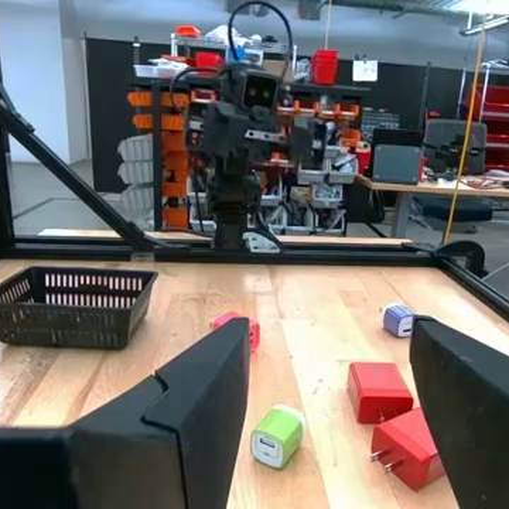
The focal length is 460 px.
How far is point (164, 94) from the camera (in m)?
2.42
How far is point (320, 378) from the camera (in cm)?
44.6
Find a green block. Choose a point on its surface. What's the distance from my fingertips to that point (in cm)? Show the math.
Where the fingertips would meet: pixel (329, 335), depth ≈ 10.9 cm
Green block: pixel (276, 434), depth ≈ 32.6 cm
Forward = object depth - fingertip depth = 32.6 - 10.9 = 21.7 cm
Right of the fingertips ≈ -1.7 cm
Down from the fingertips ≈ 10.8 cm
Total distance = √(forward² + right² + down²) = √(21.7² + (-1.7)² + 10.8²) = 24.3 cm
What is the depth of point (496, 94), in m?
3.98
